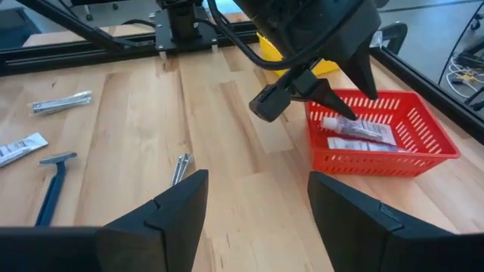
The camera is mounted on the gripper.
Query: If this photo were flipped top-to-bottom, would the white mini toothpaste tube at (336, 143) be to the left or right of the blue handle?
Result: right
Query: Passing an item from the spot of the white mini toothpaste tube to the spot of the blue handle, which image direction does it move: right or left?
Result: left
